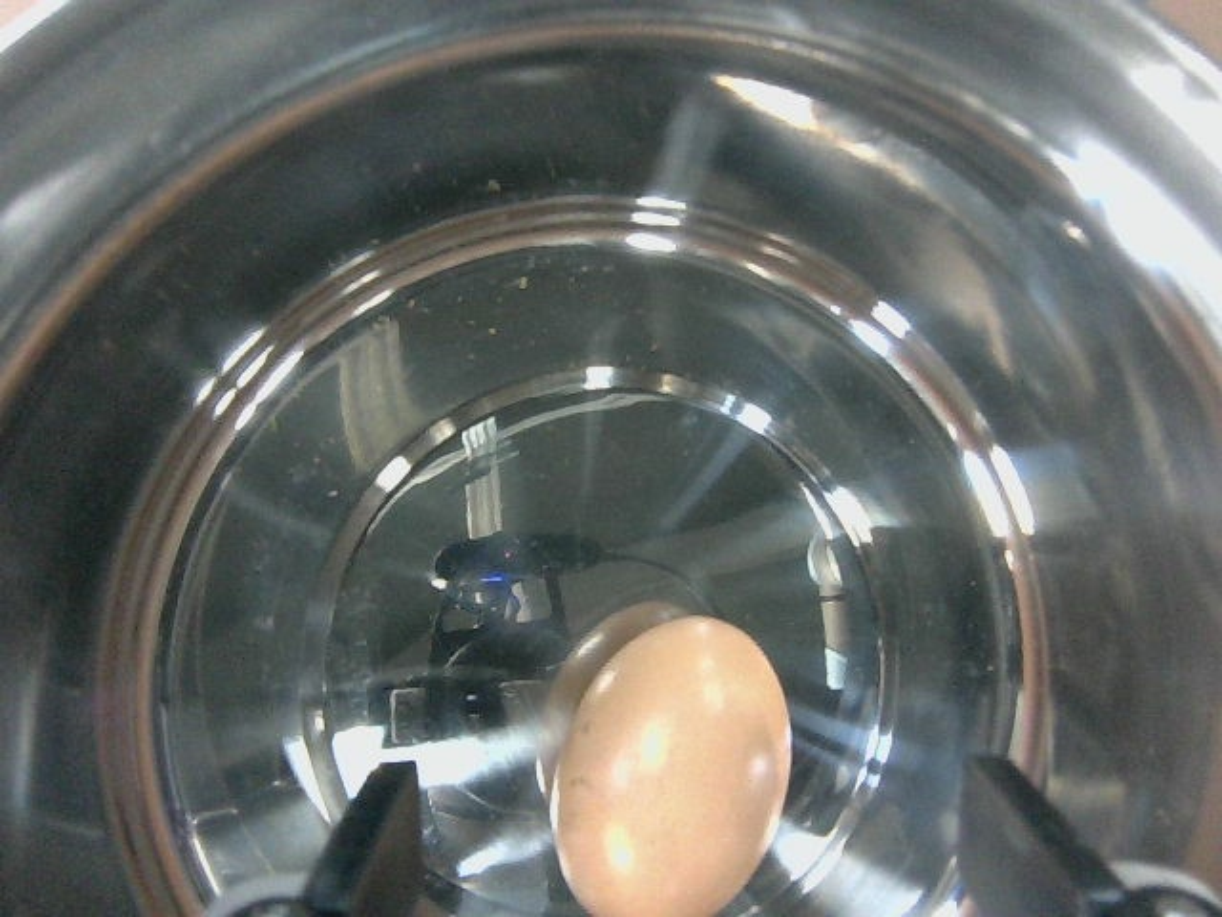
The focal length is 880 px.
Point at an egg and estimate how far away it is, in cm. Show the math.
Location: (673, 765)
Endpoints: (556, 766), (789, 766)
Span in the image = 789 - 556 = 233 px
Physical span ~ 4.7 cm
Distance = focal length * physical span / span in the image = 880 * 4.7 / 233 = 17.8 cm
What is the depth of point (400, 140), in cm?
13.9
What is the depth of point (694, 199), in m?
0.169
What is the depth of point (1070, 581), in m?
0.185
